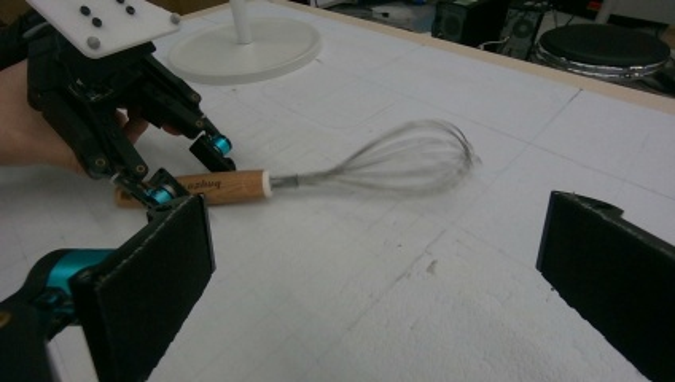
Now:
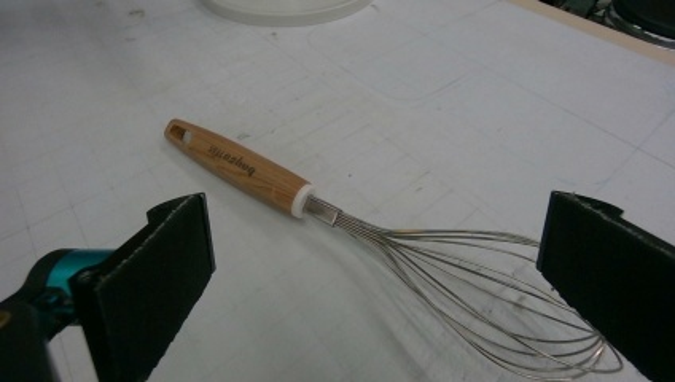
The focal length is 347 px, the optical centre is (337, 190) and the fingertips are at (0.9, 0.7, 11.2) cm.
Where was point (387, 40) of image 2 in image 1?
[328, 85]
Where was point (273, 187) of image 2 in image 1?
[242, 184]
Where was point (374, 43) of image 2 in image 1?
[318, 88]
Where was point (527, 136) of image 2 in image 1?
[441, 143]
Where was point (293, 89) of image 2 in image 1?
[250, 130]
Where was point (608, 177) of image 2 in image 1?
[505, 167]
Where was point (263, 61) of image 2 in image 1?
[225, 111]
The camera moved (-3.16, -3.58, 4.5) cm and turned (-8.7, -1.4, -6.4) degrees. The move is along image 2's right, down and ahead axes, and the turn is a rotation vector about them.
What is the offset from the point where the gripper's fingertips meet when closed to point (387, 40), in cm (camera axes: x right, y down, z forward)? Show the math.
Same point in image 1: (328, 85)
Lens distortion: small
With the camera's turn undone = (328, 85) rotated by (8.7, 1.4, 6.4) degrees = (352, 24)
Shift in x = 352 - 387 = -35 px
Pixels from centre = 352 - 337 = 15 px
Depth = (focal length * move right - pixels from centre * move ahead) / shift = (347 * (-3.16) - 15 * 4.5) / (-35) = (-1096.52 - 67.5) / (-35) = -1164.02 / (-35) = 33.3 cm
Right of the camera = (x - centre x) * depth / focal length = (387 - 337) * 33.3 / 347 = 4.8 cm
Down from the camera = (y - centre y) * depth / focal length = (40 - 190) * 33.3 / 347 = -14.4 cm
Offset = (right, down, depth) - fingertips = (4.8, -14.4, 33.3) - (0.9, 0.7, 11.2) = (3.9, -15.1, 22.1) cm
Would closing now pinch that exact spot? no
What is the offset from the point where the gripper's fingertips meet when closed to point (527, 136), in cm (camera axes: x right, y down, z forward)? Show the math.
Same point in image 1: (441, 143)
Lens distortion: small
With the camera's turn undone = (441, 143) rotated by (8.7, 1.4, 6.4) degrees = (461, 100)
Shift in x = 461 - 527 = -66 px
Pixels from centre = 461 - 337 = 124 px
Depth = (focal length * move right - pixels from centre * move ahead) / shift = (347 * (-3.16) - 124 * 4.5) / (-66) = (-1096.52 - 558) / (-66) = -1654.52 / (-66) = 25.1 cm
Right of the camera = (x - centre x) * depth / focal length = (527 - 337) * 25.1 / 347 = 13.7 cm
Down from the camera = (y - centre y) * depth / focal length = (136 - 190) * 25.1 / 347 = -3.9 cm
Offset = (right, down, depth) - fingertips = (13.7, -3.9, 25.1) - (0.9, 0.7, 11.2) = (12.8, -4.6, 13.9) cm
Would closing now pinch that exact spot? no
